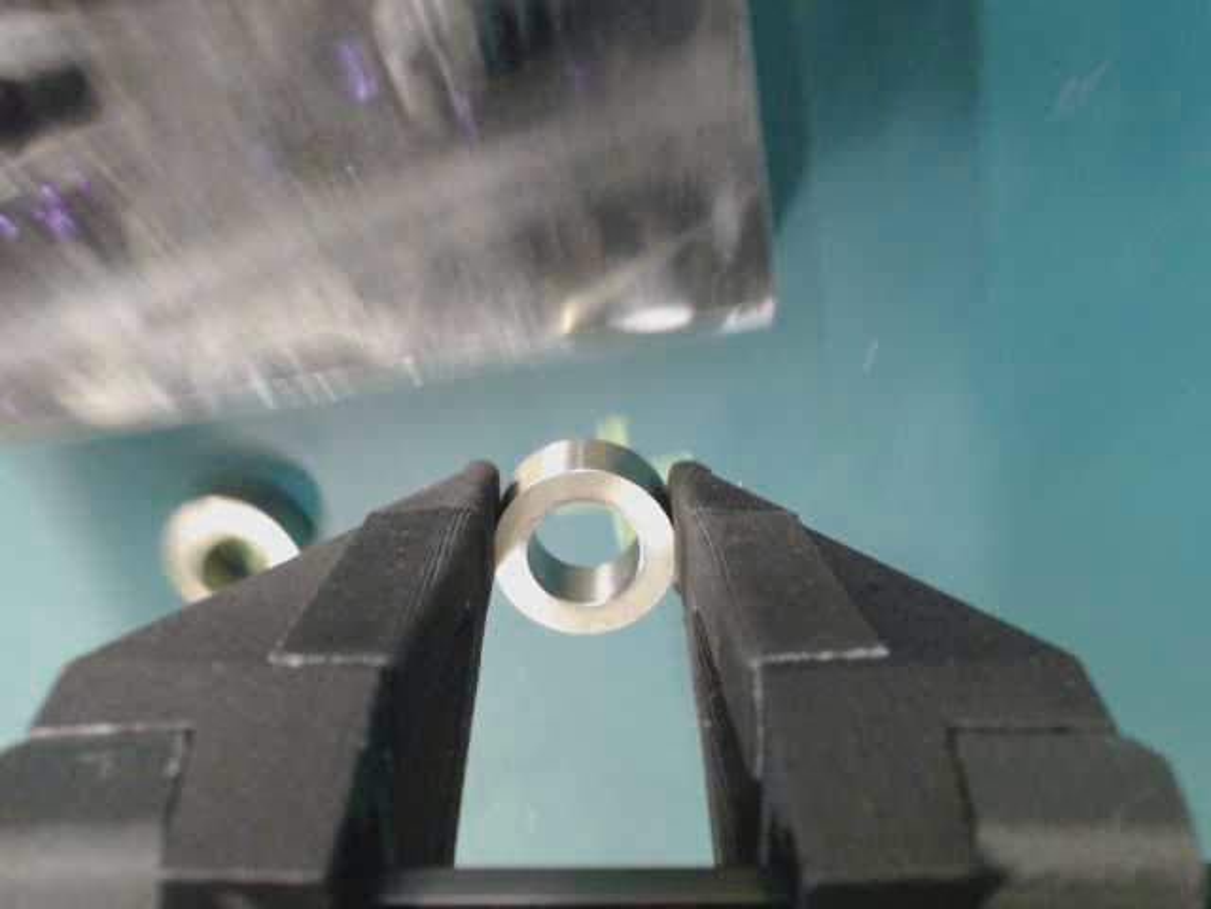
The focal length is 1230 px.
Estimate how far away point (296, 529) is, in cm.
23.7
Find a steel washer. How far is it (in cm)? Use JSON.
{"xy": [589, 612], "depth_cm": 16.4}
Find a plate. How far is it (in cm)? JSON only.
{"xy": [379, 188], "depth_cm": 18.6}
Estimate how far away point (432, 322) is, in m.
0.195
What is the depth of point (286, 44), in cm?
17.8
